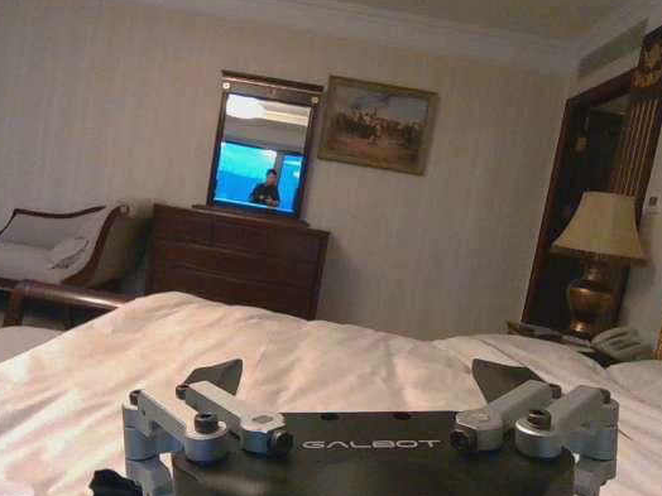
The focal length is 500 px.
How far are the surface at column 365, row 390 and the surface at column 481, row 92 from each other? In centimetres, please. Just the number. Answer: 304.1
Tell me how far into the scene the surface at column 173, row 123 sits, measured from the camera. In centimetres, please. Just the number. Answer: 360.3
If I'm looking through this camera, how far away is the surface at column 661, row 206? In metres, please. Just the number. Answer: 2.372
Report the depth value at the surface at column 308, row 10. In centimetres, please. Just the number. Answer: 356.9
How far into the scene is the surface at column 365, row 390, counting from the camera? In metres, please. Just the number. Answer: 1.151
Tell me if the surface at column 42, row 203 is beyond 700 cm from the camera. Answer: No.
